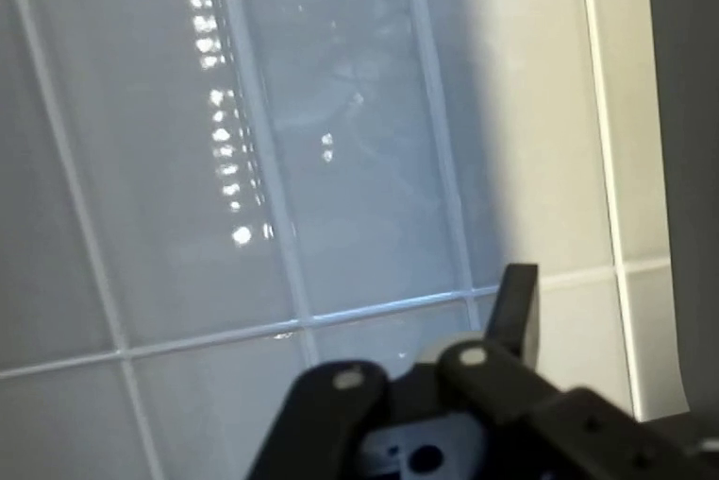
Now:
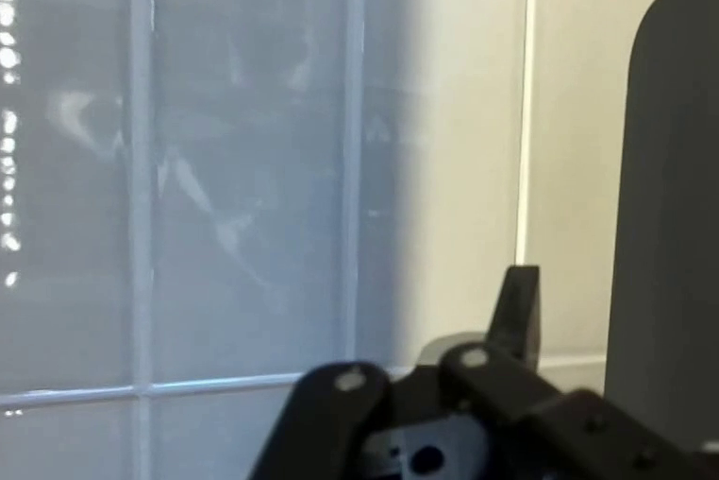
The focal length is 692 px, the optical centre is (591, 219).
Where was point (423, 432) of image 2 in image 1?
on the gripper
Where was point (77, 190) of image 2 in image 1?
[220, 163]
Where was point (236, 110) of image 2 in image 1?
[327, 71]
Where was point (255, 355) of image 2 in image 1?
[387, 283]
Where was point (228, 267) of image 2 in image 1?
[350, 211]
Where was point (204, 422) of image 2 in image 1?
[358, 342]
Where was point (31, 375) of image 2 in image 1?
[222, 317]
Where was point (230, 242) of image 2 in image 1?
[347, 189]
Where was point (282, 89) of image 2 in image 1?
[362, 44]
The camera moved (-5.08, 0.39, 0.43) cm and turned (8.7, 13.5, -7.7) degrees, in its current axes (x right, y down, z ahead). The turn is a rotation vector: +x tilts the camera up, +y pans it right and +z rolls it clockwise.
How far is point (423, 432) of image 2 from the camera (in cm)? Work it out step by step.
Same point in image 1: it moves with the camera, so can't triangulate
Estimated depth ≈ 11.3 cm
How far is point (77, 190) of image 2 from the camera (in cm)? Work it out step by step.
Same point in image 1: (220, 163)
Lens distortion: small
Without the rotation = (220, 163) rotated by (-8.7, -13.5, 7.7) degrees = (-15, 198)
Parallax in x = -15 − 77 = -92 px
Pixels from centre = -15 − 591 = -606 px
Depth = (focal length × move right − pixels from centre × move ahead) ÷ parallax = (692 × (-5.08) − (-606) × 0.43) ÷ (-92) = (-3515.36 − (-260.58)) ÷ (-92) = -3254.78 ÷ (-92) = 35.4 cm
